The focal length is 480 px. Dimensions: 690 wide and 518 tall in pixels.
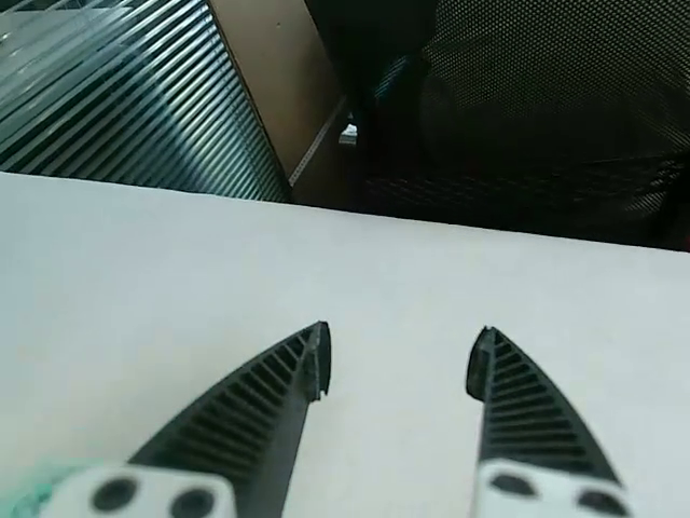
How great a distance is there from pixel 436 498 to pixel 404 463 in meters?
0.025

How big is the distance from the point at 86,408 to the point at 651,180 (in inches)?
21.77

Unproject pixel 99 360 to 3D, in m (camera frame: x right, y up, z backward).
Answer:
(-0.189, -0.075, -0.360)

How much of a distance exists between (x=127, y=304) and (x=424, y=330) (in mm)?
238

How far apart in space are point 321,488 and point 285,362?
191 mm

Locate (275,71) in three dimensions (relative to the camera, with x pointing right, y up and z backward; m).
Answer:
(-0.200, 0.469, -1.220)

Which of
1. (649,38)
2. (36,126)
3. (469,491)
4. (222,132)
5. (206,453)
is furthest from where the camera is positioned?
(222,132)

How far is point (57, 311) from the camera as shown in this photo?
0.398 m

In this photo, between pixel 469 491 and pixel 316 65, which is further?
pixel 316 65

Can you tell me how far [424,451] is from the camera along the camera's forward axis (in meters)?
0.286

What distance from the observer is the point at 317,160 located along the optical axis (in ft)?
4.899

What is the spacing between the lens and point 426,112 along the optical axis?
51.3cm

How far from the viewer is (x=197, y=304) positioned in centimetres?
38.2

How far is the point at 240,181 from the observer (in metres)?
1.210

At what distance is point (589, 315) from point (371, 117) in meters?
0.320

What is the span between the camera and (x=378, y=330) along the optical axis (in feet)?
1.125

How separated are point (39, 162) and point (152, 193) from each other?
38.7cm

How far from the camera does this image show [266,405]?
10.2 cm

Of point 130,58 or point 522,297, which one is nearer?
point 522,297

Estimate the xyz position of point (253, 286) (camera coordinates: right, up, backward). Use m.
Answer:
(-0.080, -0.022, -0.385)

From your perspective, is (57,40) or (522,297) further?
(57,40)

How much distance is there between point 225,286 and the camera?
0.389 metres

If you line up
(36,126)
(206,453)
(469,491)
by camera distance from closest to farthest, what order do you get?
(206,453) < (469,491) < (36,126)
